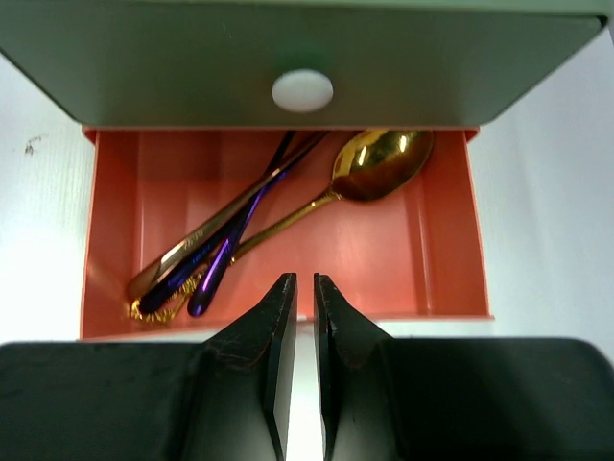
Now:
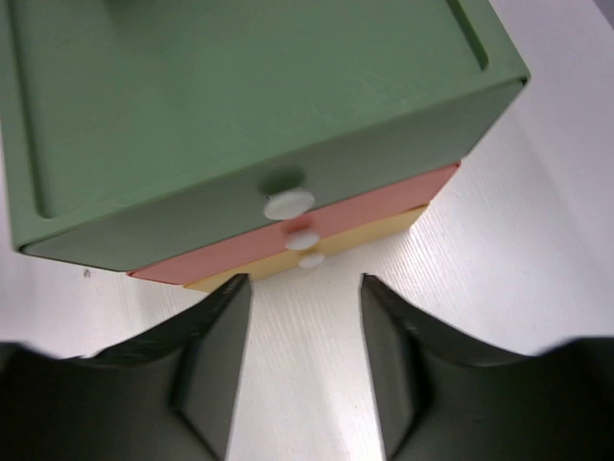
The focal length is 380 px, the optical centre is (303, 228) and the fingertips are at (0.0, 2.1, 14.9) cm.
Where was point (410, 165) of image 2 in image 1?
[436, 106]
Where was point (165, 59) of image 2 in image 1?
out of view
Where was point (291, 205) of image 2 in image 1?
[308, 88]
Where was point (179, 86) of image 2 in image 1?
out of view
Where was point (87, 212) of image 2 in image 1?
out of view
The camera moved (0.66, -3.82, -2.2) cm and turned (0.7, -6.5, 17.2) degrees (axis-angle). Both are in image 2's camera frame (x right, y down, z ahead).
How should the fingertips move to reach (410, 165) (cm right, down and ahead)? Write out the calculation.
Match in image 1: (436, 106)
Lens distortion: small
Without the rotation = (436, 106) rotated by (-0.7, 6.5, -17.2) degrees = (441, 64)
Parallax in y = 64 − 165 = -101 px
Pixels from centre = 64 − 228 = -164 px
Depth = (focal length × move down − pixels from centre × move ahead) / parallax = (380 × (-3.82) − (-164) × (-2.2)) / (-101) = (-1451.6 − 360.8) / (-101) = -1812.4 / (-101) = 17.9 cm
Right of the camera = (x − centre x) × depth / focal length = (410 − 303) × 17.9 / 380 = 5.0 cm
Down from the camera = (y − centre y) × depth / focal length = (165 − 228) × 17.9 / 380 = -3.0 cm
Offset = (right, down, depth) − fingertips = (5.0, -3.0, 17.9) − (0.0, 2.1, 14.9) = (5.0, -5.1, 3.0) cm
Would the fingertips close on that exact spot? no
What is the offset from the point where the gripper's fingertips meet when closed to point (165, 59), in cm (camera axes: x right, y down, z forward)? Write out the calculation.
Match in image 1: out of view, so can't triangulate
Estimated depth ≈ 14.2 cm
Right of the camera = (x − centre x) × depth / focal length = (165 − 303) × 14.2 / 380 = -5.2 cm
Down from the camera = (y − centre y) × depth / focal length = (59 − 228) × 14.2 / 380 = -6.3 cm
Offset = (right, down, depth) − fingertips = (-5.2, -6.3, 14.2) − (0.0, 2.1, 14.9) = (-5.2, -8.4, -0.7) cm
Would the fingertips close on that exact spot? no
